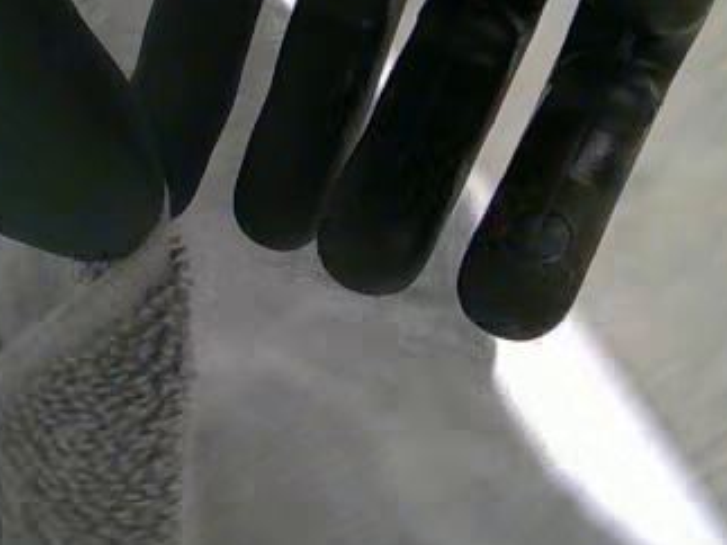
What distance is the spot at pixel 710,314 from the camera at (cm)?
66.2 centimetres
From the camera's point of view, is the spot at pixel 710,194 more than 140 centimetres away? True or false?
false
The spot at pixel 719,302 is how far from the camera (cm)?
65.9 centimetres
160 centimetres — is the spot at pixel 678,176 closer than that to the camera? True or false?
true
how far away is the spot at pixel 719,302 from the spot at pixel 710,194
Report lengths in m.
0.082 metres
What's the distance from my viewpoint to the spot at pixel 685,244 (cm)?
68.5 centimetres
